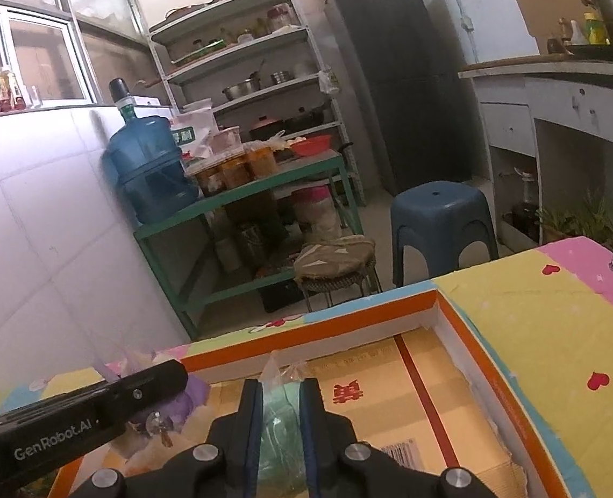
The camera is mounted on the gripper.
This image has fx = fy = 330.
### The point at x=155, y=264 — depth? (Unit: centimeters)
121.4 centimeters

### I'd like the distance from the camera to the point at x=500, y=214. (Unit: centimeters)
124.9 centimeters

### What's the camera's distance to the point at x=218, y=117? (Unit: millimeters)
2187 millimeters

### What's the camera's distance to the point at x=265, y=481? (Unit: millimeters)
96 millimeters

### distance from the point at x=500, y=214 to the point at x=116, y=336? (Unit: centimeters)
153.2 centimeters

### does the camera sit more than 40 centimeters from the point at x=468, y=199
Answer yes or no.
yes

